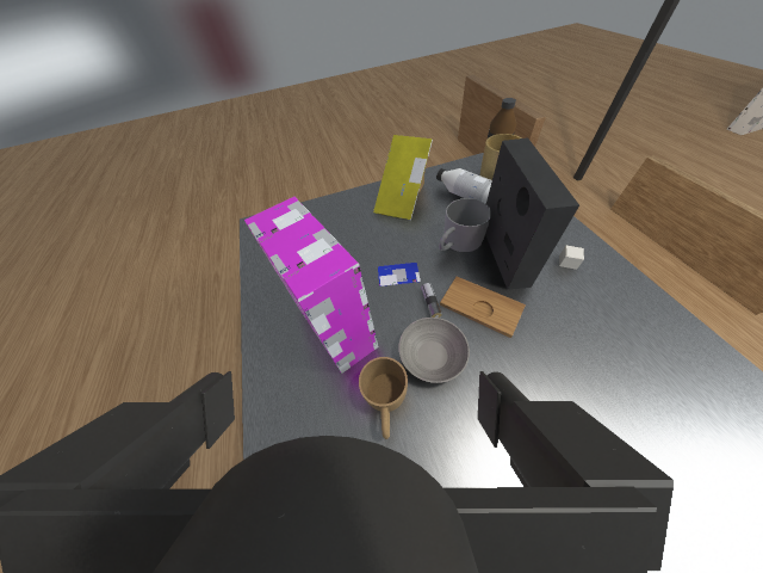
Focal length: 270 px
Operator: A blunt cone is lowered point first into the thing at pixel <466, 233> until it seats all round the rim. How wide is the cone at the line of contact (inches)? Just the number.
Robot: 3.4
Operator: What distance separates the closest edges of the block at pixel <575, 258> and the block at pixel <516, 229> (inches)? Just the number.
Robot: 2.8
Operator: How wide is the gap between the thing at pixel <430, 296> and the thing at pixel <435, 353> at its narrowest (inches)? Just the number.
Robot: 0.8
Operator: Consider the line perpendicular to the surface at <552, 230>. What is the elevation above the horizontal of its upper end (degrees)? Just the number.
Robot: 0
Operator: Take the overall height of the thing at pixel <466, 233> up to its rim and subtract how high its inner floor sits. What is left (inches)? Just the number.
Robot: 2.8
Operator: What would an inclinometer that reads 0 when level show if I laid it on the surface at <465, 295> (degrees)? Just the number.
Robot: 0
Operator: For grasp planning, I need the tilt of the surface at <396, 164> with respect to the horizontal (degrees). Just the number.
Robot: 36
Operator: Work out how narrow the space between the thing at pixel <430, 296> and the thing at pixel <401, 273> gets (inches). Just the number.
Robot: 0.8
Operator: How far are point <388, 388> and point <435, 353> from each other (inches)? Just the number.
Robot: 3.9
